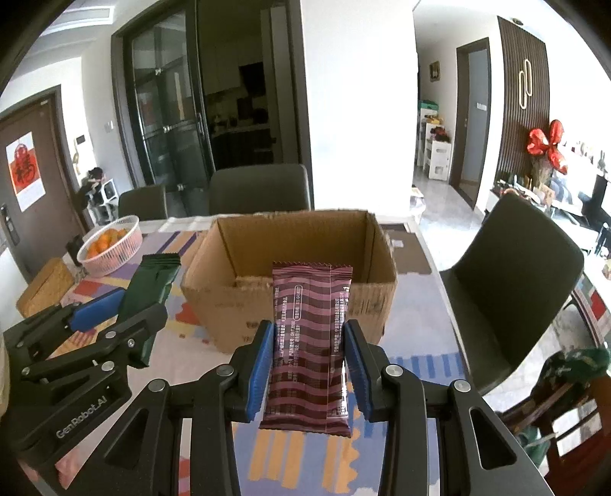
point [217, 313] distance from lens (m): 0.252
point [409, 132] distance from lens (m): 1.078
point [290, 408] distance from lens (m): 0.098
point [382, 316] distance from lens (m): 0.246
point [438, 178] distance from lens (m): 2.970
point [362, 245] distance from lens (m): 0.360
